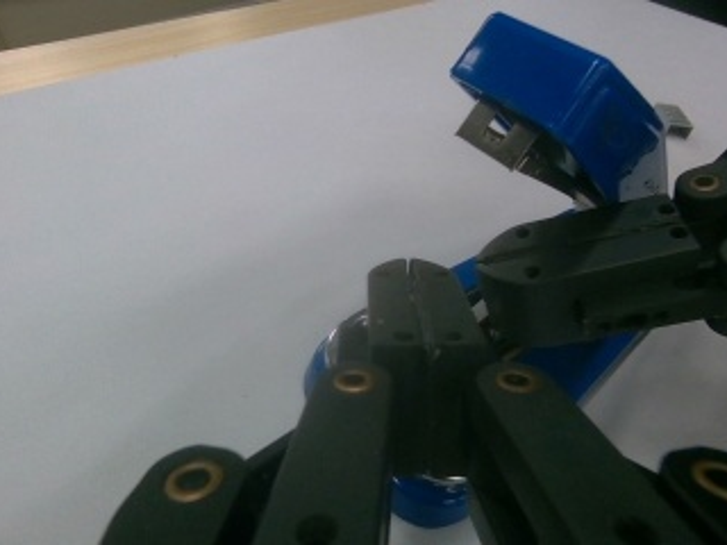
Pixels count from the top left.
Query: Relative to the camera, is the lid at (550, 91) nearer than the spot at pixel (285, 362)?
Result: yes
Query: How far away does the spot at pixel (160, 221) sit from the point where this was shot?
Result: approximately 18.1 cm
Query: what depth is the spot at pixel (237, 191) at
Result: approximately 19.7 cm
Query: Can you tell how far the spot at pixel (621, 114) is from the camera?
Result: approximately 9.6 cm
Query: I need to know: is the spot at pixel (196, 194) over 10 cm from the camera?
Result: yes
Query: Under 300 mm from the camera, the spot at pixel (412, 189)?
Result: yes
